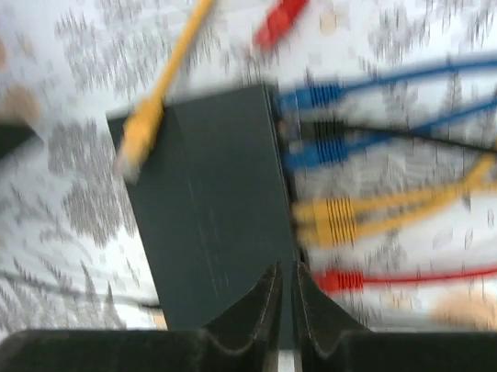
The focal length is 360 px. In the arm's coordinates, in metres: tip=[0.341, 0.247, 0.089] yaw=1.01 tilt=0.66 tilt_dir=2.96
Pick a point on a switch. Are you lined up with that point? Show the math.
Switch: pixel (211, 202)
Where the gripper would land if lowered vertically: (316, 233)
Error right in the picture ≈ -0.059 m
Error up in the picture ≈ 0.016 m
Picture right, in the arm's axes = (cos(yaw), sin(yaw)) = (cos(1.01), sin(1.01)) = (0.532, 0.847)
Picture up, in the arm's axes = (-sin(yaw), cos(yaw)) = (-0.847, 0.532)
Move = error right × picture right + error up × picture up = -0.059 × (0.532, 0.847) + 0.016 × (-0.847, 0.532) = (-0.045, -0.041) m
Goal = tip + move = (0.341, 0.247) + (-0.045, -0.041) = (0.296, 0.206) m
Length of the move = √((-0.045)² + (-0.041)²) = 0.061 m
Lined up (within 0.02 m)? 0.061 ≥ 0.02, so no
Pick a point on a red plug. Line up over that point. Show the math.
Red plug: pixel (340, 278)
Where the gripper would land if lowered vertically: (316, 233)
Error right in the picture ≈ 0.012 m
Error up in the picture ≈ -0.031 m
Picture right, in the arm's axes = (cos(yaw), sin(yaw)) = (cos(1.01), sin(1.01)) = (0.532, 0.847)
Picture up, in the arm's axes = (-sin(yaw), cos(yaw)) = (-0.847, 0.532)
Move = error right × picture right + error up × picture up = 0.012 × (0.532, 0.847) + (-0.031) × (-0.847, 0.532) = (0.033, -0.006) m
Goal = tip + move = (0.341, 0.247) + (0.033, -0.006) = (0.374, 0.241) m
Length of the move = √(0.033² + (-0.006)²) = 0.034 m
Lined up already (within 0.02 m)? 0.034 ≥ 0.02, so no
